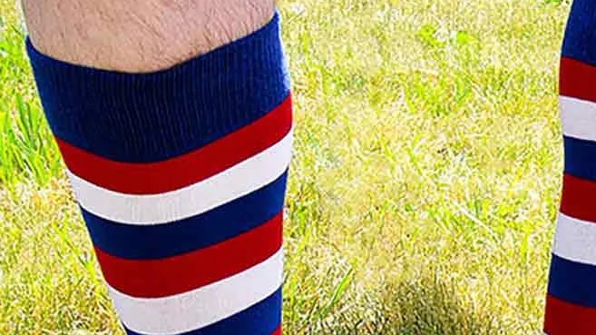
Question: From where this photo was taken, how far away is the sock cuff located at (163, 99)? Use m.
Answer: roughly 0.920 meters

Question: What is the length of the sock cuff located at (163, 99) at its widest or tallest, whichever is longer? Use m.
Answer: roughly 0.127 meters

